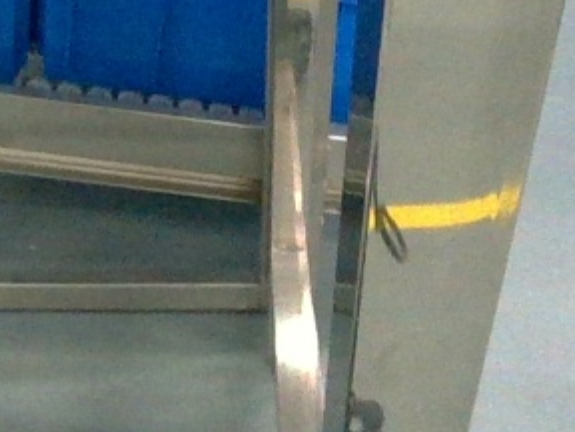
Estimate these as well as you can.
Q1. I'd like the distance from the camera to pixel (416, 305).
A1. About 23.3 cm

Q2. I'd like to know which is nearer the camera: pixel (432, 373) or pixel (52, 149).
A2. Pixel (432, 373)

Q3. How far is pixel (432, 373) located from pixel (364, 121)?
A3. About 8.7 cm

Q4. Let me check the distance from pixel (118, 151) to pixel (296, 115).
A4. About 24.7 cm

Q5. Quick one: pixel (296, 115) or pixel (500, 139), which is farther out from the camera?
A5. Pixel (296, 115)

